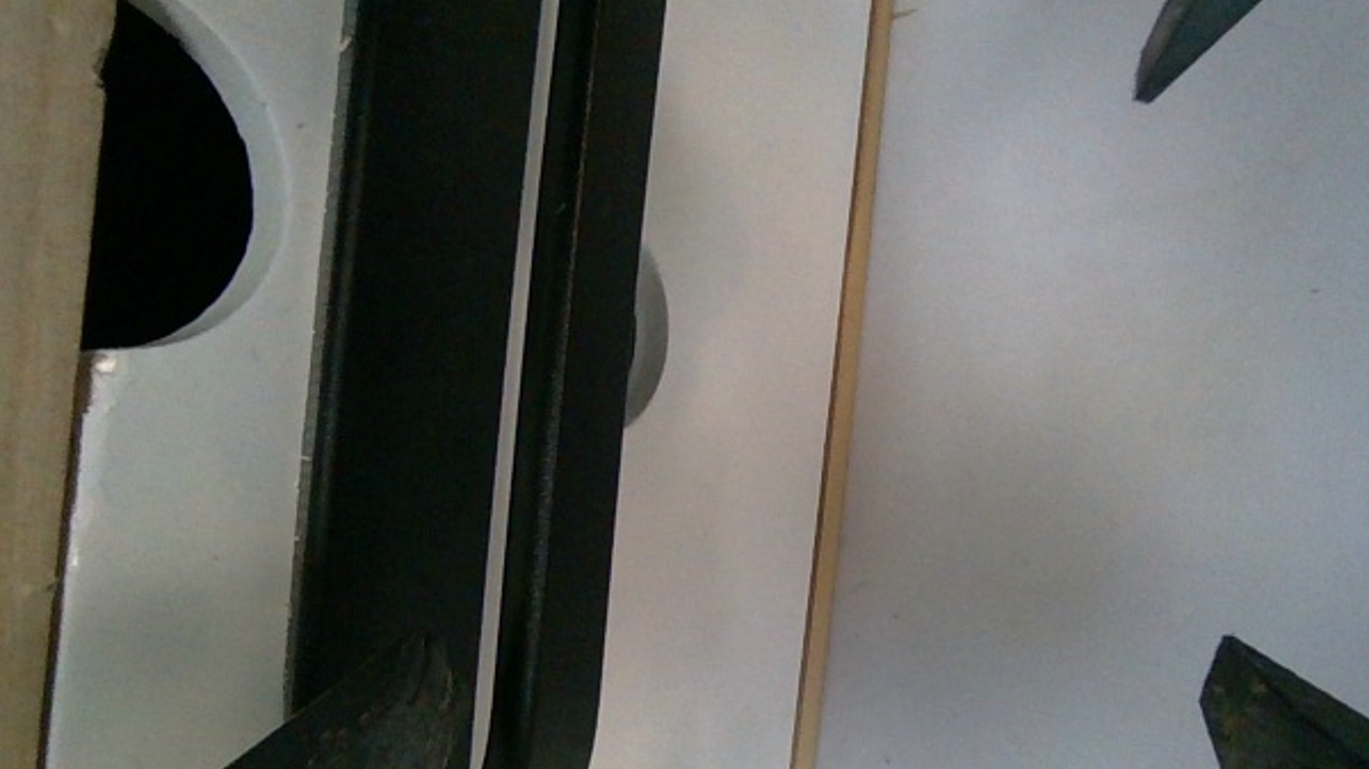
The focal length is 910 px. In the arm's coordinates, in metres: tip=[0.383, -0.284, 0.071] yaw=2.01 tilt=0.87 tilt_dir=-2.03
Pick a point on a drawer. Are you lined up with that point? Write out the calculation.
Drawer: pixel (710, 391)
Where the gripper would land if lowered straight down: (1124, 649)
Gap right in the picture: about -0.064 m
Gap up in the picture: about 0.055 m
Picture right, in the arm's axes = (cos(yaw), sin(yaw)) = (cos(2.01), sin(2.01)) = (-0.425, 0.905)
Picture up, in the arm's axes = (-sin(yaw), cos(yaw)) = (-0.905, -0.425)
Move = gap right * picture right + gap up * picture up = -0.064 * (-0.425, 0.905) + 0.055 * (-0.905, -0.425) = (-0.023, -0.081) m
Target = tip + move = (0.383, -0.284) + (-0.023, -0.081) = (0.360, -0.365) m
Distance to move = sqrt((-0.023)^2 + (-0.081)^2) = 0.084 m
Lined up (within 0.02 m)? 0.084 >= 0.02, so no
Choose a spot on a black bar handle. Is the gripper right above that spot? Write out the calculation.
Black bar handle: pixel (436, 277)
Where the gripper would land if lowered straight down: (1124, 649)
Gap right in the picture: about -0.041 m
Gap up in the picture: about 0.049 m
Picture right, in the arm's axes = (cos(yaw), sin(yaw)) = (cos(2.01), sin(2.01)) = (-0.425, 0.905)
Picture up, in the arm's axes = (-sin(yaw), cos(yaw)) = (-0.905, -0.425)
Move = gap right * picture right + gap up * picture up = -0.041 * (-0.425, 0.905) + 0.049 * (-0.905, -0.425) = (-0.027, -0.058) m
Target = tip + move = (0.383, -0.284) + (-0.027, -0.058) = (0.356, -0.342) m
Distance to move = sqrt((-0.027)^2 + (-0.058)^2) = 0.064 m
Lined up (within 0.02 m)? 0.064 >= 0.02, so no
